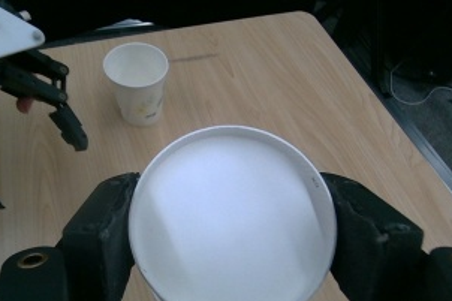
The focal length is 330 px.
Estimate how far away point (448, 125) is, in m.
1.26
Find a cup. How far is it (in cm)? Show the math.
Location: (135, 62)
Edges: (136, 42), (136, 125)
Apparent span = 125 − 42 = 83 px
Actual span ≈ 9.6 cm
Distance = focal length × actual span ÷ apparent span = 330 × 9.6 ÷ 83 = 38.2 cm
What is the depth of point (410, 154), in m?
0.43
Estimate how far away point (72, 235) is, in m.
0.07
